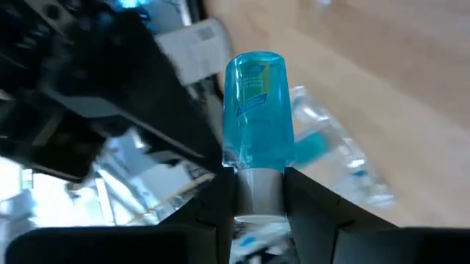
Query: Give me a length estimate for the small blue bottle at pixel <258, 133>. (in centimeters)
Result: 7.6
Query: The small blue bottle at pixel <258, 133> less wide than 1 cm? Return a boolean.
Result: False
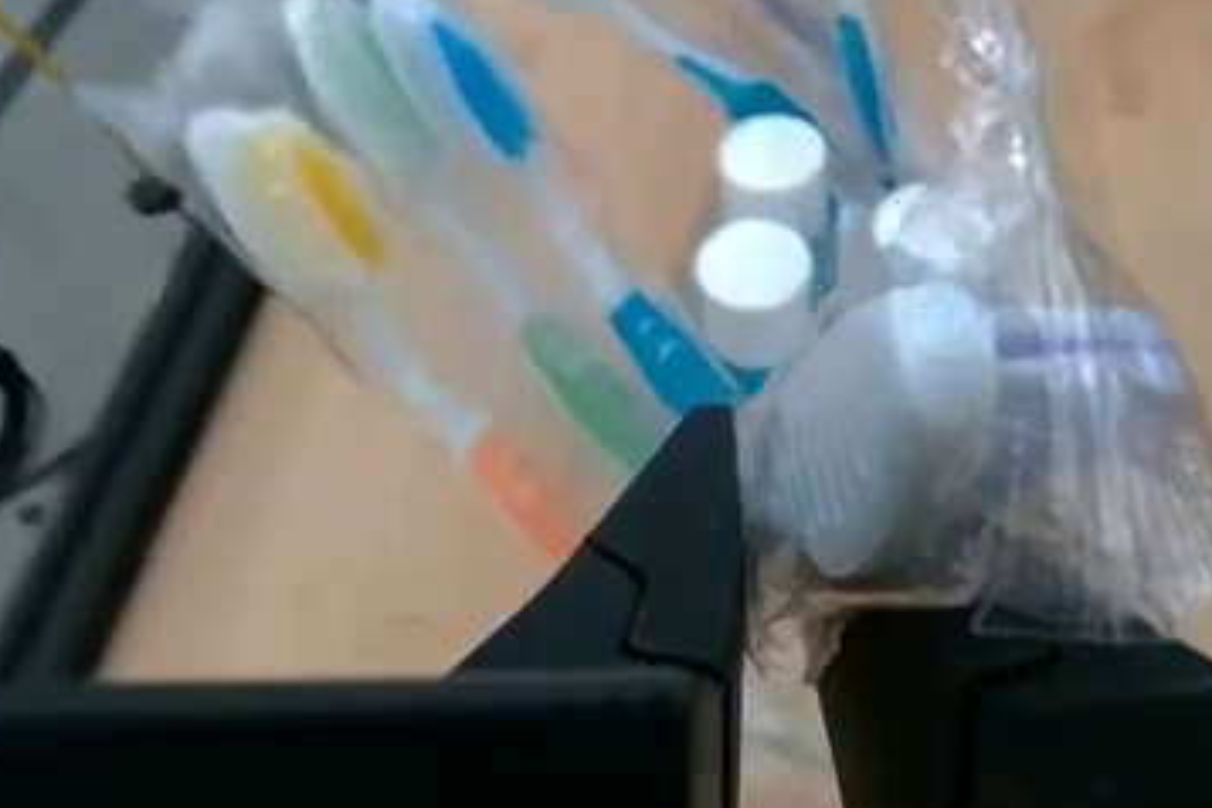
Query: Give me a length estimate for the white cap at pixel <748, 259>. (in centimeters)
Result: 2.9
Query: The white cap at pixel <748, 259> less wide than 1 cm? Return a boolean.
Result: False
